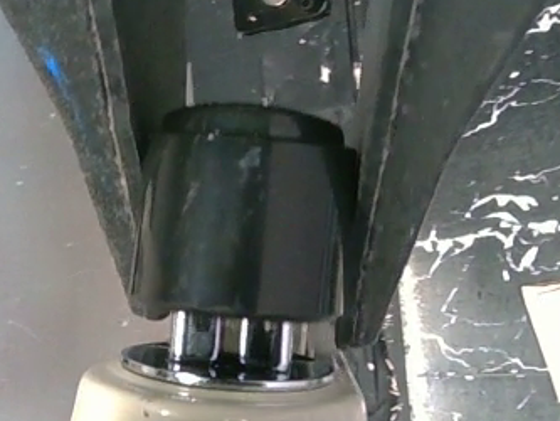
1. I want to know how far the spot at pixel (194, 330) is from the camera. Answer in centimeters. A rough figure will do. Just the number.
8
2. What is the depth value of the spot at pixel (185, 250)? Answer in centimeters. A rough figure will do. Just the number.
8
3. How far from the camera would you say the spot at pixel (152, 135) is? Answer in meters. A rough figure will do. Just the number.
0.09
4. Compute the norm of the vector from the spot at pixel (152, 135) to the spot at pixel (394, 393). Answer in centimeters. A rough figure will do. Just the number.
37
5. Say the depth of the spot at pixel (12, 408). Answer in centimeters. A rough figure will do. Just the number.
53
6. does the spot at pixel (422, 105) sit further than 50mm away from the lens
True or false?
true
